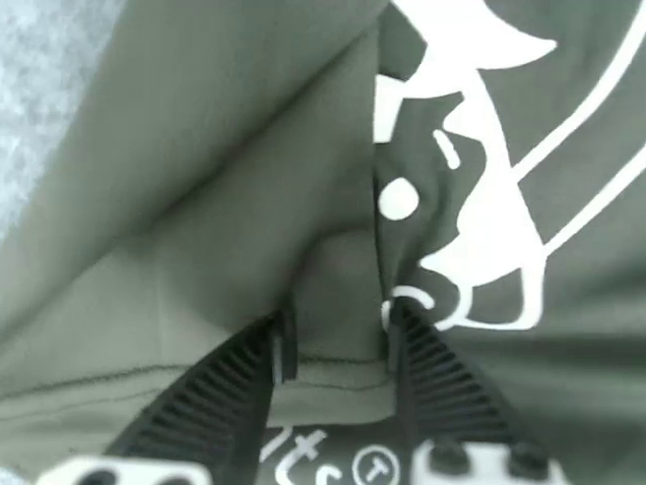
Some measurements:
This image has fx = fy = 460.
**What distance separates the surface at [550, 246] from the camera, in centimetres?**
11.9 cm.

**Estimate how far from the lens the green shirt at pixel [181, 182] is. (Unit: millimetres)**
114 mm.

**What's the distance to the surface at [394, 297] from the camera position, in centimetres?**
12.6 cm.

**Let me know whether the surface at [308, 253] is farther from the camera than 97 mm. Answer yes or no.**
Yes.

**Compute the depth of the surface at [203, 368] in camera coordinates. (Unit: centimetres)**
10.2 cm.

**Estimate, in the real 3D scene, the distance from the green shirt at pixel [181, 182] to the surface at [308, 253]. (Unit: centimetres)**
3.7 cm.

